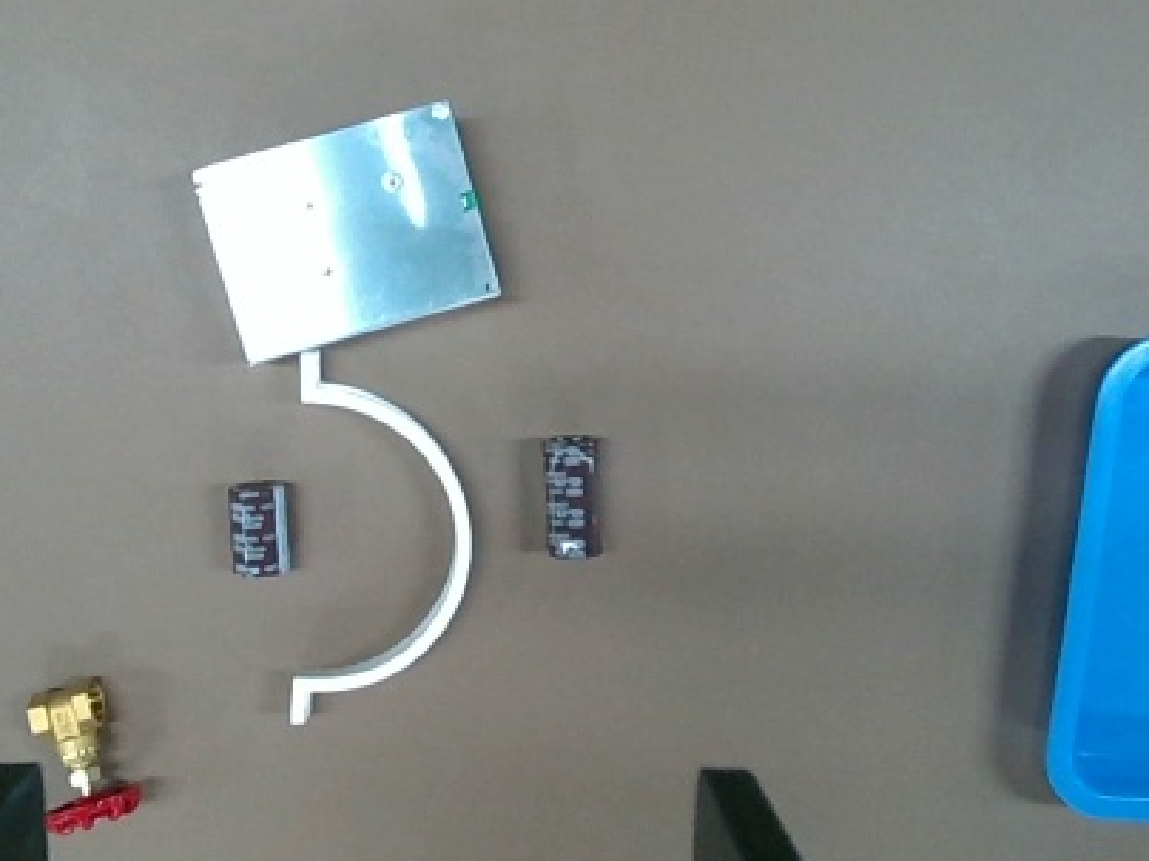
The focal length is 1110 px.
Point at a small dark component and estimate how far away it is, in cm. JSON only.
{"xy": [254, 501], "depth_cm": 56.7}
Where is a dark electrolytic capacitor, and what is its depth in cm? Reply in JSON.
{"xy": [573, 458], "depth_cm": 56.6}
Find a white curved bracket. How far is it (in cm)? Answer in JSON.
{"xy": [319, 393], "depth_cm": 56.6}
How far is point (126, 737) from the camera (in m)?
0.61
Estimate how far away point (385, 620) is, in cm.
60.3
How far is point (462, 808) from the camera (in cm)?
61.6
